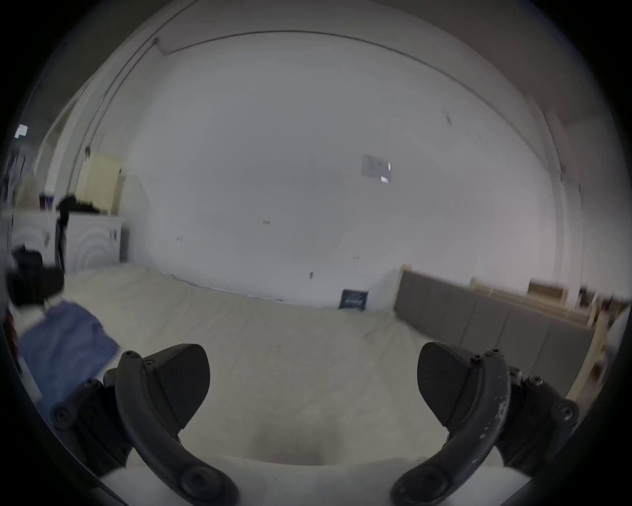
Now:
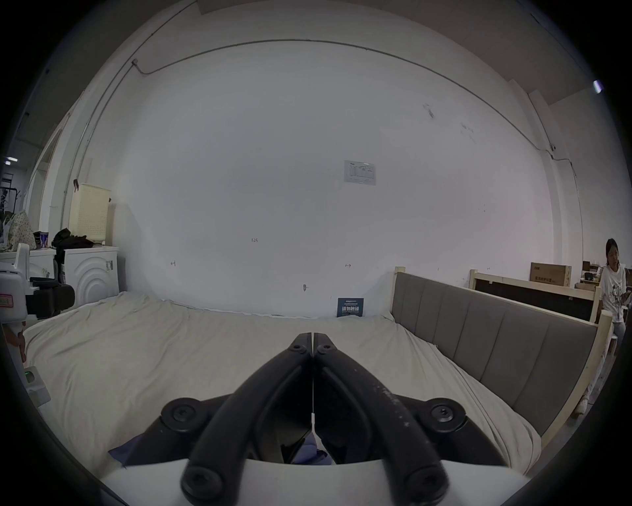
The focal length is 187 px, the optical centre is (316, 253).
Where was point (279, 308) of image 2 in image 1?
[283, 294]
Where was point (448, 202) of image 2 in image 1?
[457, 208]
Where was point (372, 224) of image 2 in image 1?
[383, 220]
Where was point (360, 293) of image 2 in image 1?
[366, 286]
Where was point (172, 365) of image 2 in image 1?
[171, 338]
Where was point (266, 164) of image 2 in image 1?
[284, 150]
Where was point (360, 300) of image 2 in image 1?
[365, 294]
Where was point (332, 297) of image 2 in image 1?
[336, 288]
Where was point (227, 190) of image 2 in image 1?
[242, 171]
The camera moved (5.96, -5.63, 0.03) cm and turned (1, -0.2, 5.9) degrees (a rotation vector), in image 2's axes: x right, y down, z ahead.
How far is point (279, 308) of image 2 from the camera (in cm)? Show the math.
Same point in image 1: (283, 294)
Lens distortion: small
Corrected for the turn = (283, 294) rotated by (-1, 0.2, -5.9) degrees = (288, 301)
Parallax in x = 288 - 279 = 9 px, too small to triangulate
Depth ≈ 118.4 cm
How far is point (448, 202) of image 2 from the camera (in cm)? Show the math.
Same point in image 1: (457, 208)
Lens distortion: too large to triangulate
Depth ≈ 126.6 cm
